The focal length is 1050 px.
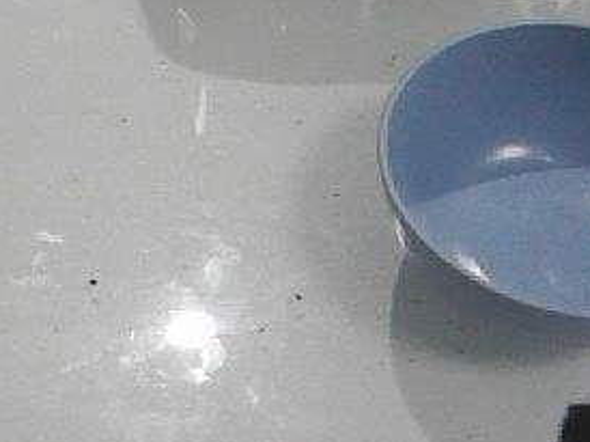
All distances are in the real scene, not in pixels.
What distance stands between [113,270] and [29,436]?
0.238 feet

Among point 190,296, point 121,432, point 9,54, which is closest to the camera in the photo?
point 121,432

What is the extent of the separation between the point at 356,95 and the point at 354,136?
2.4 centimetres

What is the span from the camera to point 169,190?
43.0 centimetres

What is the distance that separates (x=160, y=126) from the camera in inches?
17.78

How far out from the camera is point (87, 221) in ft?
1.38

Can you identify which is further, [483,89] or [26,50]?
[26,50]

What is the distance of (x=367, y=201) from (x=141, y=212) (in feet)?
0.30

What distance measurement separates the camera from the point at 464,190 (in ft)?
1.39

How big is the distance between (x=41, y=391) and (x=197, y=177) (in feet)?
0.36

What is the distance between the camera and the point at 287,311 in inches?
15.57

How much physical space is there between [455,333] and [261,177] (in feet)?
0.34

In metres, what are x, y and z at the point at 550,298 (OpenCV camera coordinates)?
(0.095, 0.029, 0.398)

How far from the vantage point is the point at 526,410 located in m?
0.37

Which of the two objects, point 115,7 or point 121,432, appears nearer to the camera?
point 121,432

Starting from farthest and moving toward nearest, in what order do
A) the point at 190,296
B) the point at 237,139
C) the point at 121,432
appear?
the point at 237,139 → the point at 190,296 → the point at 121,432

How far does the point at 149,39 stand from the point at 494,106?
163 mm

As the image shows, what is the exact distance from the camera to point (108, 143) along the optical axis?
1.461 feet

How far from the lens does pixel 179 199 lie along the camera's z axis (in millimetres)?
427

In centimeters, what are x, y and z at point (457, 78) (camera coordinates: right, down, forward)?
(6.3, -5.5, 41.0)

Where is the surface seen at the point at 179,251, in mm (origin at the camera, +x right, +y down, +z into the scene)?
(-45, 12, 411)

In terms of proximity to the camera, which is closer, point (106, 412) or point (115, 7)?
point (106, 412)

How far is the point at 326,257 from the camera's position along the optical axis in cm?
41.1
